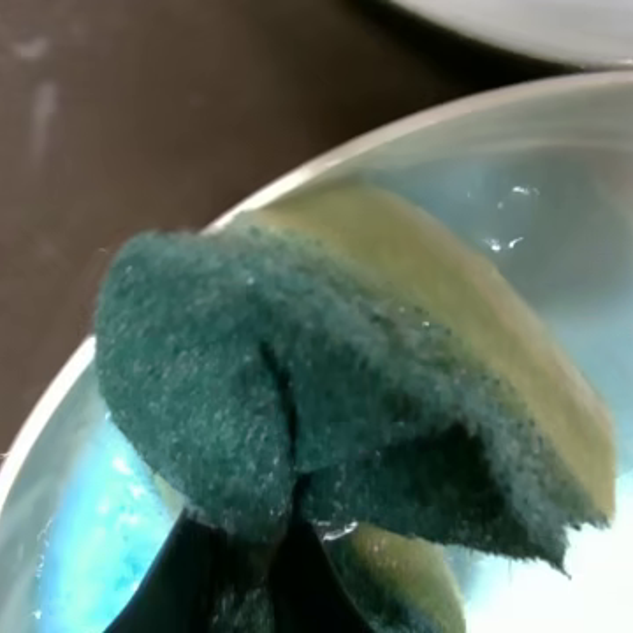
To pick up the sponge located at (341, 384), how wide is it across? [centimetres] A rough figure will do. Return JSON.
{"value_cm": 5}
